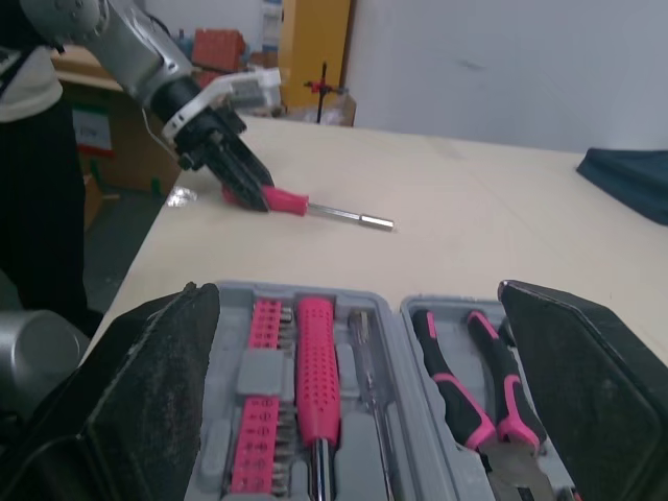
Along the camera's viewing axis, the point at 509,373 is 0.228 meters out.
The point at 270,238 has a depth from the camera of 0.360 meters.
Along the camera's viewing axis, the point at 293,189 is 0.457 meters out.
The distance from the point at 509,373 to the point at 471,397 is 0.033 meters.
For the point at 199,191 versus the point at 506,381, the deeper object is the point at 199,191.
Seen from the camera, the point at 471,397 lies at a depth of 0.211 meters.
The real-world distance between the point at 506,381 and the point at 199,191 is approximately 0.330 meters.
